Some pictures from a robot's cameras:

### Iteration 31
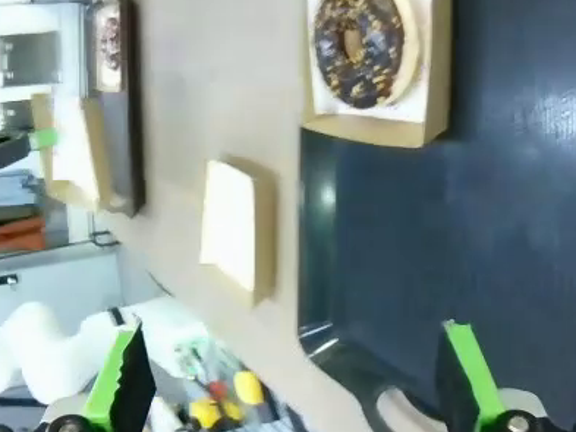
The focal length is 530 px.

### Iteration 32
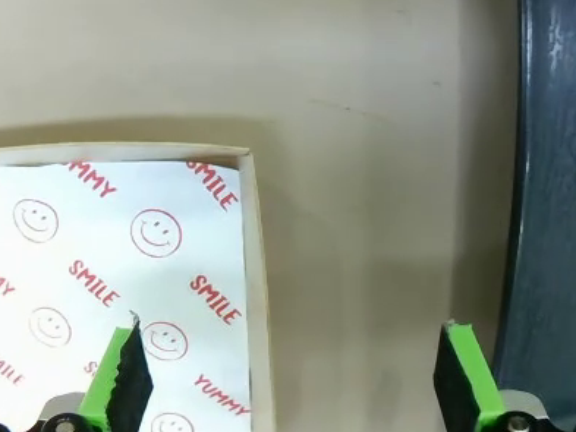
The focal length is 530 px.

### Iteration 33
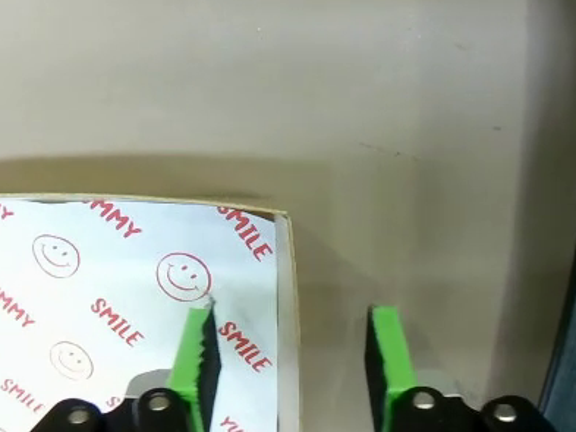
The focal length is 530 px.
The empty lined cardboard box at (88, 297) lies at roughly seventeen centimetres from the camera.
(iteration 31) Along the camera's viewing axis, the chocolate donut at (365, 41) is thirty-three centimetres out.
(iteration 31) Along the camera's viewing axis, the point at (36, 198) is three hundred ninety-three centimetres out.
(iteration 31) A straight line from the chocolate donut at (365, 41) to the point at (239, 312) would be forty-one centimetres long.
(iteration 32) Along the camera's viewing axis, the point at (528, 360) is nineteen centimetres out.
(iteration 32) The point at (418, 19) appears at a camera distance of fifteen centimetres.
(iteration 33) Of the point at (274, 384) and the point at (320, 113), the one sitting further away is the point at (274, 384).
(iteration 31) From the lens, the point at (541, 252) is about twenty-nine centimetres away.
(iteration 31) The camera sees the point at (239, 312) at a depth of sixty-five centimetres.
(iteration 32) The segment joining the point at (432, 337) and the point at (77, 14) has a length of seventeen centimetres.
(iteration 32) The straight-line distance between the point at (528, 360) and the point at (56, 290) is eighteen centimetres.
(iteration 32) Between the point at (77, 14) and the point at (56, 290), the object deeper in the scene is the point at (56, 290).
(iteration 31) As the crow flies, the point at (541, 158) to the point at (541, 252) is six centimetres.
